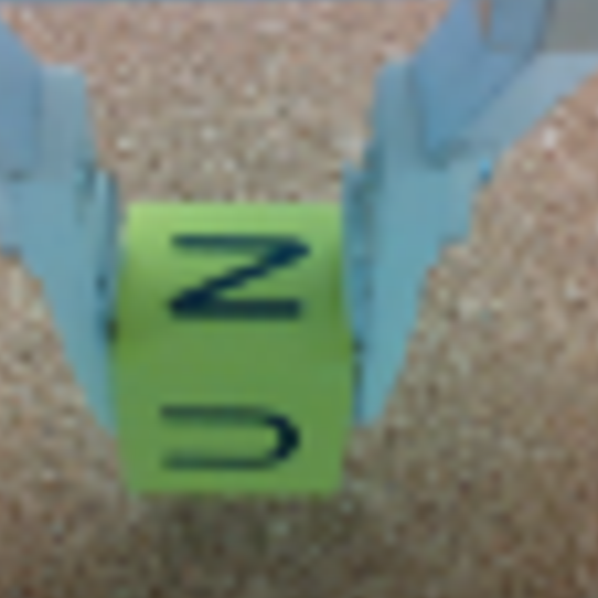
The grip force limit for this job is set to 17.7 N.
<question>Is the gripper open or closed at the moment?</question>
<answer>Closed on an object</answer>
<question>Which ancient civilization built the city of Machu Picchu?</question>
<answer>Machu Picchu was built by the Inca civilization.</answer>
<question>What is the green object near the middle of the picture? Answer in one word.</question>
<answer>Block</answer>
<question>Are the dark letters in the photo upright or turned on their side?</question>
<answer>The letters are turned on their side.</answer>
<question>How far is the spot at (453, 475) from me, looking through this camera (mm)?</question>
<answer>Roughly 230 mm from the viewpoint.</answer>
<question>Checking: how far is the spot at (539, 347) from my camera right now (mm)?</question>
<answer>The camera is 250 mm from the spot at (539, 347).</answer>
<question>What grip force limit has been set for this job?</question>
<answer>The grip force limit is set to 17.7 N.</answer>
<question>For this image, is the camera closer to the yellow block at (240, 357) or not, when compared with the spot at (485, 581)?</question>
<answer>yes</answer>
